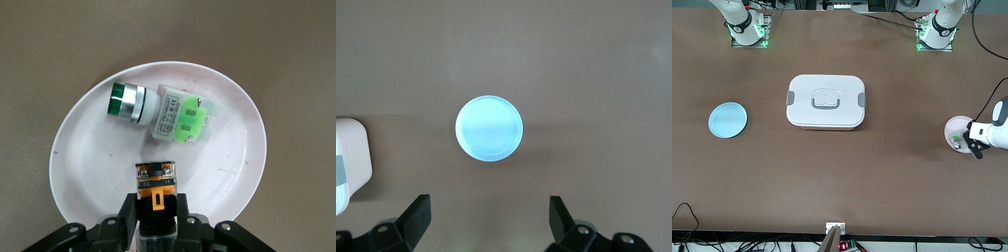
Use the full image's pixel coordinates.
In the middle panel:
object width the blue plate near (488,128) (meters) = 0.185
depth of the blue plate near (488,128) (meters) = 0.573
